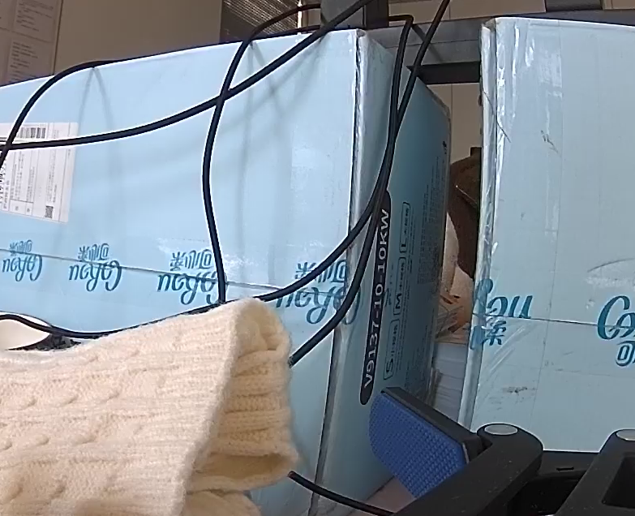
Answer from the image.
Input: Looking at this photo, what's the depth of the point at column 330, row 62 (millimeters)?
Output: 309
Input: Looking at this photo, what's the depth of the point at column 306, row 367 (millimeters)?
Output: 311
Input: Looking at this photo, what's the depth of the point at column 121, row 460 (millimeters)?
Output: 156
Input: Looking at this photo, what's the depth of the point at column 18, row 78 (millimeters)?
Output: 2038
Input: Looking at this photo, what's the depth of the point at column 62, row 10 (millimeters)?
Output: 2195
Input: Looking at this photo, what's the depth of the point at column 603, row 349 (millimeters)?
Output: 255
